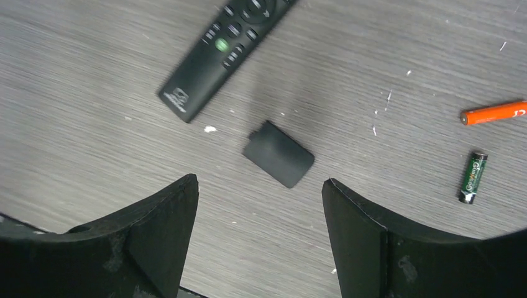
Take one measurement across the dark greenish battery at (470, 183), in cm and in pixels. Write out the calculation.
Real span: about 4.2 cm
Endpoints: (465, 202), (480, 152)
Span in pixels = sqrt((480 - 465)^2 + (202 - 152)^2) = 52 px
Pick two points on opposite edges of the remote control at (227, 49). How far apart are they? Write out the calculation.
Real span: about 3.6 cm
Endpoints: (205, 30), (241, 61)
Span in pixels = sqrt((241 - 205)^2 + (61 - 30)^2) = 48 px
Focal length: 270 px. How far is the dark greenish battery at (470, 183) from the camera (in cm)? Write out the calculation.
Depth = focal length * real span / span in pixels = 270 * 4.2 / 52 = 21.8 cm
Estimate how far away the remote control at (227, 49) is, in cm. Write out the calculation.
Depth = focal length * real span / span in pixels = 270 * 3.6 / 48 = 20.2 cm
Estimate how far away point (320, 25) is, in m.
0.21
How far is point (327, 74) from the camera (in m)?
0.22
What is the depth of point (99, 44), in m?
0.24
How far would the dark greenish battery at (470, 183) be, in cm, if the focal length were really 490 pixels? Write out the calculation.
Depth = focal length * real span / span in pixels = 490 * 4.2 / 52 = 39.6 cm
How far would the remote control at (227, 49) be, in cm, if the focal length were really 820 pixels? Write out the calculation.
Depth = focal length * real span / span in pixels = 820 * 3.6 / 48 = 61.5 cm
